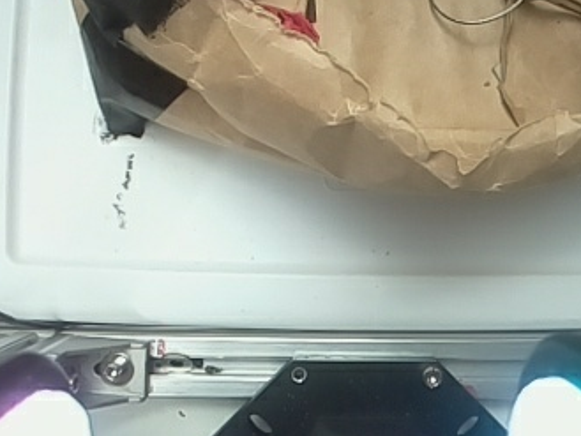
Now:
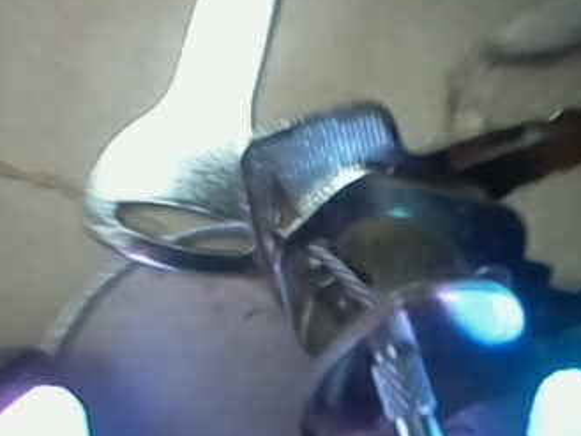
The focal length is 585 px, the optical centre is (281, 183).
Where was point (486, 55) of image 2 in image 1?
out of view
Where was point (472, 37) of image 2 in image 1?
out of view
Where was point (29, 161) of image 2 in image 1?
out of view
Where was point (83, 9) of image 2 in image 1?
out of view
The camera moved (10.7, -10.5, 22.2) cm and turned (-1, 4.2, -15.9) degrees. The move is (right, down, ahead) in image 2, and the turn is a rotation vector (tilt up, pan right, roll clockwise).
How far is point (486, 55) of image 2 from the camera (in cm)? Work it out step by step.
In image 1: out of view, so can't triangulate
Depth ≈ 6.8 cm
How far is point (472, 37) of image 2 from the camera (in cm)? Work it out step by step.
In image 1: out of view, so can't triangulate
Depth ≈ 7.5 cm
